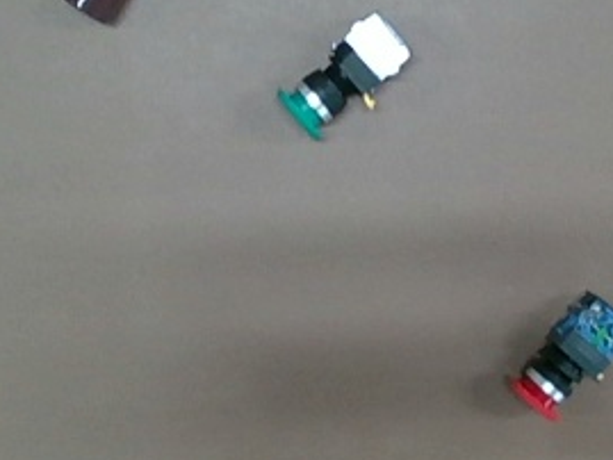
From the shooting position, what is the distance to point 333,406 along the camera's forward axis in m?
0.569

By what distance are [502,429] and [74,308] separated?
0.284 m

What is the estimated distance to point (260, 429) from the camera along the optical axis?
574 millimetres

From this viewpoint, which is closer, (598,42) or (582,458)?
(598,42)

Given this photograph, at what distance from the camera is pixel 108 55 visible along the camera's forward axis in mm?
540

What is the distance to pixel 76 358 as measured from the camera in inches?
22.49

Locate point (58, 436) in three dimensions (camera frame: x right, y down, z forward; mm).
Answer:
(-160, 133, 580)

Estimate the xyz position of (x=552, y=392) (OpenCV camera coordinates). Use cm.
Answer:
(15.1, 10.0, 53.5)

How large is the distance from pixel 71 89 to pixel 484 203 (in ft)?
0.863

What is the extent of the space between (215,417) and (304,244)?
12.7 centimetres

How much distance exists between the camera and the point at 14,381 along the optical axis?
0.575 metres

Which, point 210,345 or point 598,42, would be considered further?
point 210,345

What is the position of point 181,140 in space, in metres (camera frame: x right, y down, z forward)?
(-0.077, -0.056, 0.546)

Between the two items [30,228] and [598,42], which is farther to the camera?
[30,228]

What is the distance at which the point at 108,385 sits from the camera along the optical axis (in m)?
0.573

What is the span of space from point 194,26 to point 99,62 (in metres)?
0.063

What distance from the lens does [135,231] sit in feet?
1.825

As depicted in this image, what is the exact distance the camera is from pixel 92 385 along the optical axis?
574 mm

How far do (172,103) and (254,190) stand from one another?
0.073 m

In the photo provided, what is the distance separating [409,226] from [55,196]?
0.722 feet

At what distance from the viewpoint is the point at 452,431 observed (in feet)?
1.865
